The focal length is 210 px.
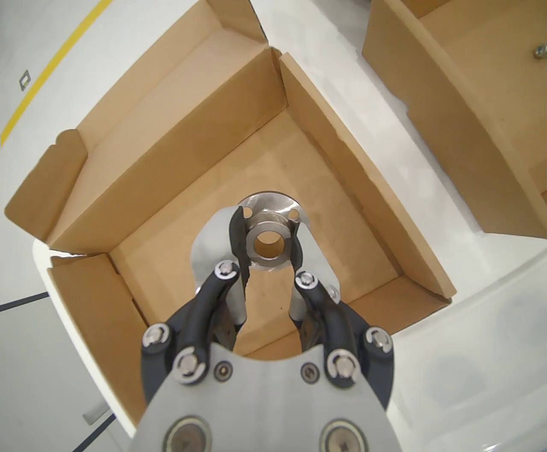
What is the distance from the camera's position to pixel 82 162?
12.50 inches

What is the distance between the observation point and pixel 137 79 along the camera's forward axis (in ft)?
1.015

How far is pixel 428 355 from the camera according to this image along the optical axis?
194mm

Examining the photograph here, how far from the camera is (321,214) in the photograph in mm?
204

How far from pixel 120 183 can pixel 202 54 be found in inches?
7.22

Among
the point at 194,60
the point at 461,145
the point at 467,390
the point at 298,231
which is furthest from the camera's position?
the point at 194,60

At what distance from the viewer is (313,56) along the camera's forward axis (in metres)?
0.202

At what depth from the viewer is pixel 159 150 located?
17.9 cm

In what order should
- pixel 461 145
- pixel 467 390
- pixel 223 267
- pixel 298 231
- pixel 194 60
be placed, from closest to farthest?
1. pixel 223 267
2. pixel 298 231
3. pixel 461 145
4. pixel 467 390
5. pixel 194 60

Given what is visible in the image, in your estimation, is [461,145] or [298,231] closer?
[298,231]

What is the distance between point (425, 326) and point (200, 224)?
10.23 inches

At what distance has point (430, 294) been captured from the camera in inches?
5.70

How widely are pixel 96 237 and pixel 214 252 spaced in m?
0.228

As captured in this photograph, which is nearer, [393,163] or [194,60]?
[393,163]

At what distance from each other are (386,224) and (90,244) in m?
0.320

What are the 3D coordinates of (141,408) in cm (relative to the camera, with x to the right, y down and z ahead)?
(-13.6, 19.5, 20.7)

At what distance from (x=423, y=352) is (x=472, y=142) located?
0.644 feet

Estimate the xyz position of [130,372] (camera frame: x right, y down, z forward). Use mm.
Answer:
(-153, 162, 218)

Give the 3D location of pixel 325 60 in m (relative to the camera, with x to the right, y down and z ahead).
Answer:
(0.060, -0.172, 0.200)

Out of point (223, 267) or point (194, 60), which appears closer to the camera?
point (223, 267)

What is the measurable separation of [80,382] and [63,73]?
2.360 ft

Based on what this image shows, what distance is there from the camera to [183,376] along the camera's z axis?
5.5 cm

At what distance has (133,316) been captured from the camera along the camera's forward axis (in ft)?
0.828
